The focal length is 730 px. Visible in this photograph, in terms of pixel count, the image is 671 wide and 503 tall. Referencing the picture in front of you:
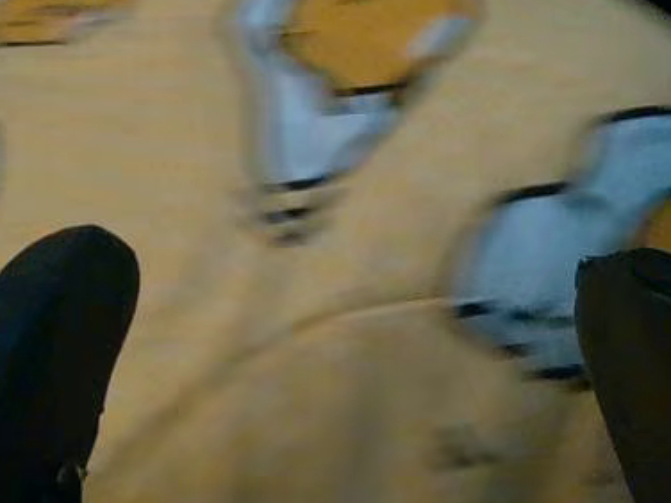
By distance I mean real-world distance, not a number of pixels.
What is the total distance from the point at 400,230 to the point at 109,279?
0.258 meters

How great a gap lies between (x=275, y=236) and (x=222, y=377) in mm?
71

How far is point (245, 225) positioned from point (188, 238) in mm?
27

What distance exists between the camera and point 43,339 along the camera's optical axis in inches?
2.77

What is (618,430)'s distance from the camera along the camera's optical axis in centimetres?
9.3

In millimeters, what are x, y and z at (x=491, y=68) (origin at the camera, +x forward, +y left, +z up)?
(407, -87, 102)

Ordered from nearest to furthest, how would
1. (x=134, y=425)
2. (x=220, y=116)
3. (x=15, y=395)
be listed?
(x=15, y=395) < (x=134, y=425) < (x=220, y=116)

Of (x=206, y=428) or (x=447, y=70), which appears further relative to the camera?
(x=447, y=70)

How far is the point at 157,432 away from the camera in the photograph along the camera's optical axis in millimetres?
279

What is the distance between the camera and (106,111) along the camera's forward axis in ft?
1.265

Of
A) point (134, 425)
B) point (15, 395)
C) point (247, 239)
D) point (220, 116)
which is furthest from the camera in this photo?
point (220, 116)

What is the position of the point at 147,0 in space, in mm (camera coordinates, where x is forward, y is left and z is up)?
(480, 127, 169)

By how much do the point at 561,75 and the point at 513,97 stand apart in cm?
3.5

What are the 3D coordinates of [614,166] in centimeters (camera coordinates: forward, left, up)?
(38.3, -14.4, 4.4)

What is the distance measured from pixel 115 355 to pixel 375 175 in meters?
0.271

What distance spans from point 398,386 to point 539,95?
0.181 metres

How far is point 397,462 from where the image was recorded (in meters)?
0.324

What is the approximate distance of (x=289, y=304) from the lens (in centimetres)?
31.7

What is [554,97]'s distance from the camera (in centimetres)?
39.6

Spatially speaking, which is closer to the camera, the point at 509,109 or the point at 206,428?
the point at 206,428

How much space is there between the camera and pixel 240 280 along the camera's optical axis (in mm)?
317

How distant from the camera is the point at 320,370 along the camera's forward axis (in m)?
0.310

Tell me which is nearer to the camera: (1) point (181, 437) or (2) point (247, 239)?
(1) point (181, 437)
